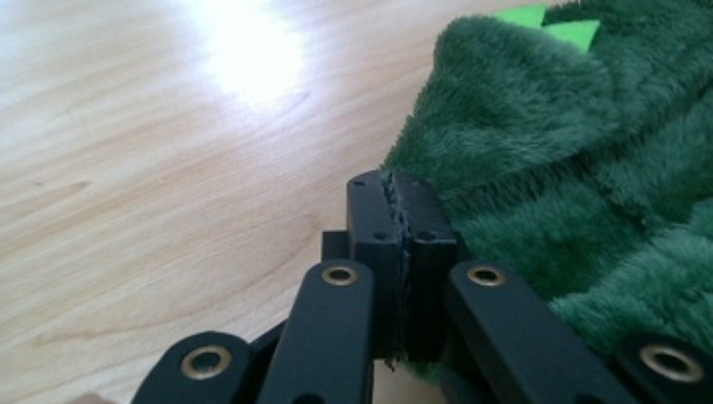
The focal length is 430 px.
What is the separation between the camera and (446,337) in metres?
0.082

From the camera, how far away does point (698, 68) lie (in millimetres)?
112

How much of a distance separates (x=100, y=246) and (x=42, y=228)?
0.082 feet

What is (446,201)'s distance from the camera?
4.04 inches

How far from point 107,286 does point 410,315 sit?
10.9 centimetres

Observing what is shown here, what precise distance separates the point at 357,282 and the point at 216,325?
8.0 cm

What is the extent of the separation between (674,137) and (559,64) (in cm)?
3.6

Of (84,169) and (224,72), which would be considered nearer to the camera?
(84,169)

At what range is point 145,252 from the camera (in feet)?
0.482

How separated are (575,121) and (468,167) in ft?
0.121

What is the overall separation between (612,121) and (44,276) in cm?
18.2

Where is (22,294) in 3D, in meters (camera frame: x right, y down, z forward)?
(-0.111, 0.031, 0.137)

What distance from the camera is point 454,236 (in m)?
0.082

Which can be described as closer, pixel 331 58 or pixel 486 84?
pixel 486 84

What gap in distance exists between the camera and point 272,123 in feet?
0.606

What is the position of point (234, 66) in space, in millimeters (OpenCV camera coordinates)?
(-60, -66, 207)

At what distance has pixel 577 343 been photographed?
0.058 meters

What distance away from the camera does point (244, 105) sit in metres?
0.191

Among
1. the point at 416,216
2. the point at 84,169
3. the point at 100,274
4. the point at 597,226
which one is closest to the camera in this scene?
the point at 416,216

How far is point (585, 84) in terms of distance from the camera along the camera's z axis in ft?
0.380

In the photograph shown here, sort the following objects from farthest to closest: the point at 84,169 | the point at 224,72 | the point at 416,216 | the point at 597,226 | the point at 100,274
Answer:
1. the point at 224,72
2. the point at 84,169
3. the point at 100,274
4. the point at 597,226
5. the point at 416,216

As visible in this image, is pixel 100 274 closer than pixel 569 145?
No

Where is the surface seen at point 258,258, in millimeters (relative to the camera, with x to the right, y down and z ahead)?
(-34, 19, 147)
